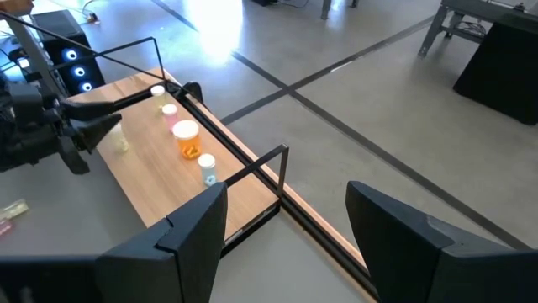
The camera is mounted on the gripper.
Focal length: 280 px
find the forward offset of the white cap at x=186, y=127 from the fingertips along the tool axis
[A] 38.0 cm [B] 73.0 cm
A
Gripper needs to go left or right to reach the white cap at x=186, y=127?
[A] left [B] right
A
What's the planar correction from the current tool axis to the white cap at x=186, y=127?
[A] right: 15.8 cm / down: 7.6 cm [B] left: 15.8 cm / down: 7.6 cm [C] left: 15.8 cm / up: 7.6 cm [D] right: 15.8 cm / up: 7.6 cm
B
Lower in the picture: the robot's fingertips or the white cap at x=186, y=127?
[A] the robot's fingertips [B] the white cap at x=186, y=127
A
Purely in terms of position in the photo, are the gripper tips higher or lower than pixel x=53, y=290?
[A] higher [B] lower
A
